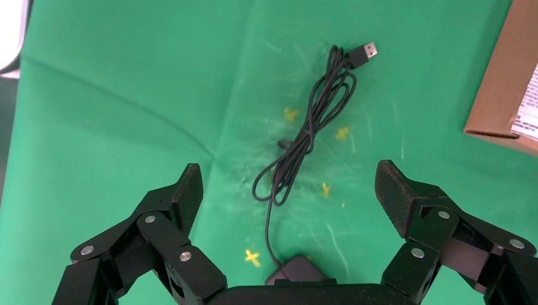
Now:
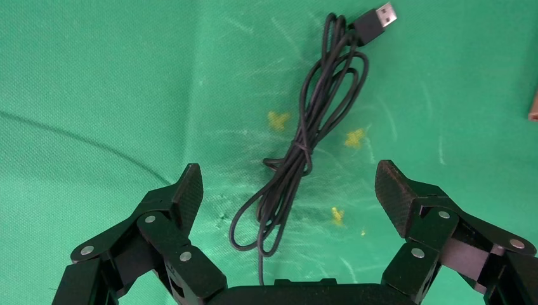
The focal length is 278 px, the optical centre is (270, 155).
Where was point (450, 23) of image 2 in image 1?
[413, 60]
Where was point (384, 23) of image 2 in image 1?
[369, 55]
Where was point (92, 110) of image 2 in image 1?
[162, 93]
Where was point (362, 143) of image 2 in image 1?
[347, 137]
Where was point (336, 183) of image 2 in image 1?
[327, 165]
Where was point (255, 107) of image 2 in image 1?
[276, 103]
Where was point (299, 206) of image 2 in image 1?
[299, 179]
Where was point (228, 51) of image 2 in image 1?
[262, 63]
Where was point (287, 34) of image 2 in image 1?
[303, 55]
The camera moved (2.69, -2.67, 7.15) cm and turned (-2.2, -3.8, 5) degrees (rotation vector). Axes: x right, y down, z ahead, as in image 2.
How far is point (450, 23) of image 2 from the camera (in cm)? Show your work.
Match in image 1: (413, 60)
Lens distortion: small
Corrected for the turn = (413, 60) rotated by (2.2, 3.8, -5) degrees = (430, 30)
Disparity in x = 430 - 450 = -20 px
Pixels from centre = 430 - 270 = 160 px
Depth = (focal length * move right - pixels from centre * move ahead) / disparity = (278 * 2.69 - 160 * 7.15) / (-20) = (747.82 - 1144) / (-20) = -396.18 / (-20) = 19.8 cm
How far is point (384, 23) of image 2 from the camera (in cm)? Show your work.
Match in image 1: (369, 55)
Lens distortion: small
Corrected for the turn = (369, 55) rotated by (2.2, 3.8, -5) degrees = (382, 31)
Disparity in y = 31 - 23 = 8 px, too small to triangulate
Depth ≈ 17.2 cm
